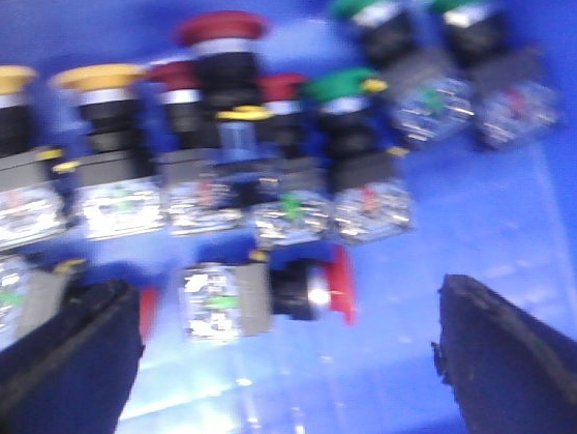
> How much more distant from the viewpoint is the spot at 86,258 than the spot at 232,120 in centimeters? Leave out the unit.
4.0
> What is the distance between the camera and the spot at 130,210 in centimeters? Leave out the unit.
22.8
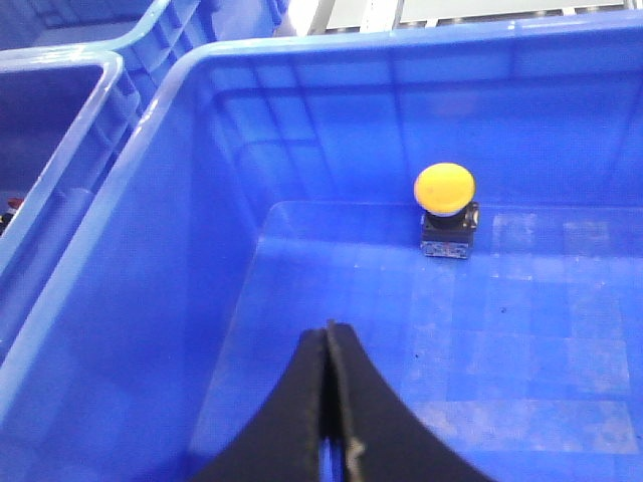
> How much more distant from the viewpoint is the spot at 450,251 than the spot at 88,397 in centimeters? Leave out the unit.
11.6
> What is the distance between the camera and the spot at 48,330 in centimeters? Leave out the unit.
21.8
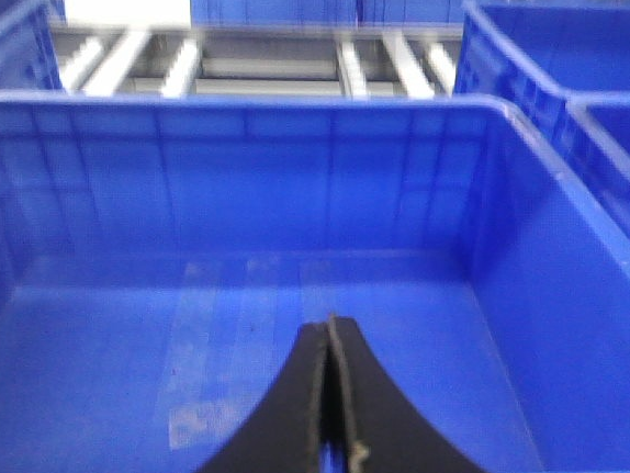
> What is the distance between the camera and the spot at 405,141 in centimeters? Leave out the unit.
41.9
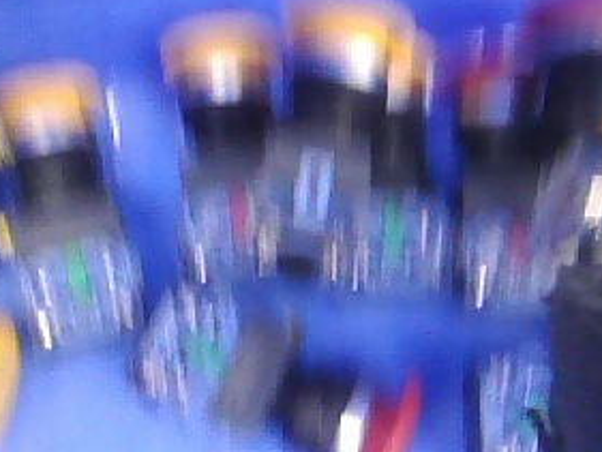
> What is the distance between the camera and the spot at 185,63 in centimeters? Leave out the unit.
30.3
